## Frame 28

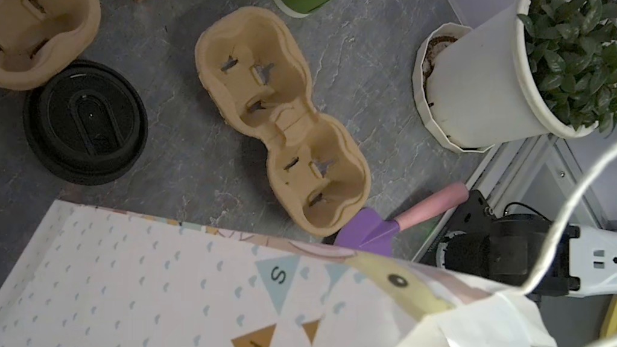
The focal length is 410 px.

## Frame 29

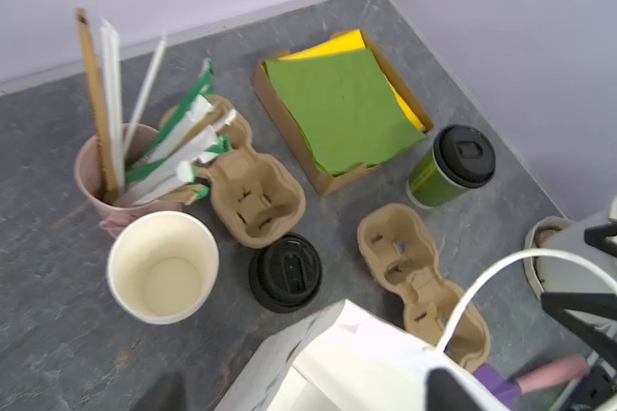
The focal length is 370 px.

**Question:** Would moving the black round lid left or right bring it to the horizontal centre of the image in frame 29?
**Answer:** Left

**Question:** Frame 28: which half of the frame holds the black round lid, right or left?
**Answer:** Left

